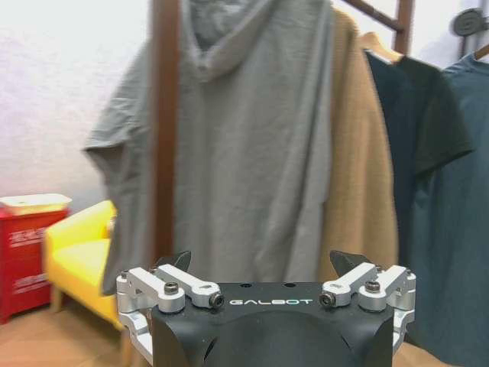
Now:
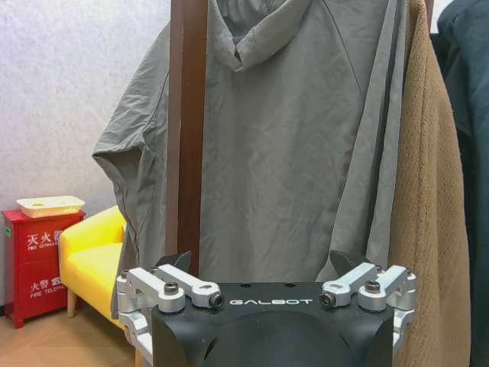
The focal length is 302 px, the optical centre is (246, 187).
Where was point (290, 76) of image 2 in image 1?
[245, 88]
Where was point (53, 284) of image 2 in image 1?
[38, 280]
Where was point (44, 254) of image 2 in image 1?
[28, 251]
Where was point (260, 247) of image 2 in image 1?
[221, 230]
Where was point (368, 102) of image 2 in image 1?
[303, 110]
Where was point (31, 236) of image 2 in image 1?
[15, 233]
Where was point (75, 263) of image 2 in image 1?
[60, 259]
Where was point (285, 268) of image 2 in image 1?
[241, 248]
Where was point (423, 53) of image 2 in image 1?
[355, 71]
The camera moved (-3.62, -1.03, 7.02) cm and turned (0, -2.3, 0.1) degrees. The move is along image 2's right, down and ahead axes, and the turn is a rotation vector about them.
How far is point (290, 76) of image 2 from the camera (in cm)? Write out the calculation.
Same point in image 1: (245, 88)
Lens distortion: small
Corrected for the turn = (245, 88) rotated by (0, 2.3, -0.1) degrees = (257, 88)
Disparity in x = 257 - 290 = -33 px
Pixels from centre = 257 - 246 = 11 px
Depth = (focal length * move right - pixels from centre * move ahead) / disparity = (302 * (-3.62) - 11 * 7.02) / (-33) = (-1093.24 - 77.22) / (-33) = -1170.46 / (-33) = 35.5 cm
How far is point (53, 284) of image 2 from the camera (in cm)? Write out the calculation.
Same point in image 1: (38, 280)
Lens distortion: small
Corrected for the turn = (38, 280) rotated by (0, 2.3, -0.1) degrees = (56, 278)
Disparity in y = 278 - 284 = -6 px, too small to triangulate
Estimated depth ≈ 149.3 cm
